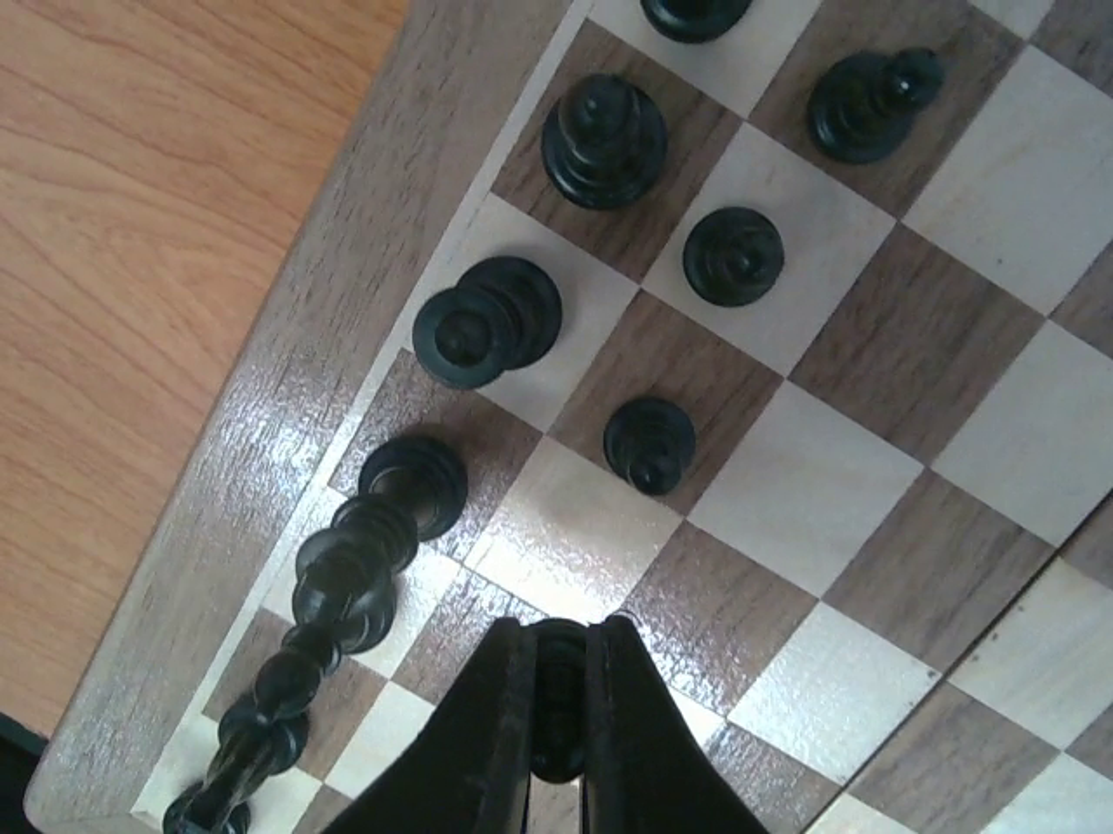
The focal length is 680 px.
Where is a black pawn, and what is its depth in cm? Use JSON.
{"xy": [863, 105], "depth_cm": 9.5}
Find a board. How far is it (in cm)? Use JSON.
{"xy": [866, 589], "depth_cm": 12.4}
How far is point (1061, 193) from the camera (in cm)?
10.6
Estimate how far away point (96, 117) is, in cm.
13.8
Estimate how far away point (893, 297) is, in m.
0.112
